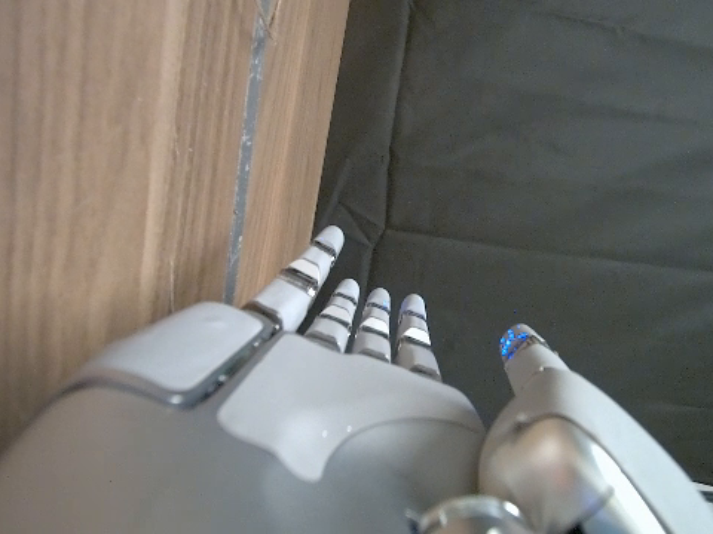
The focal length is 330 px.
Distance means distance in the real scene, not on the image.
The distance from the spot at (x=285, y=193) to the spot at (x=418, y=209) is 221 millimetres.
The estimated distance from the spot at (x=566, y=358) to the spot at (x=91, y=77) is 620 millimetres.
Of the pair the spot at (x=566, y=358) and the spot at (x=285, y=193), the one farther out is the spot at (x=566, y=358).
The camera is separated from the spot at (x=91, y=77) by 114 millimetres.
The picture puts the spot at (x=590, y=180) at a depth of 455 millimetres.
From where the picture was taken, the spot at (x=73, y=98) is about 109 millimetres away.
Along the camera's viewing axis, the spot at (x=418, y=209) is 484 millimetres out.
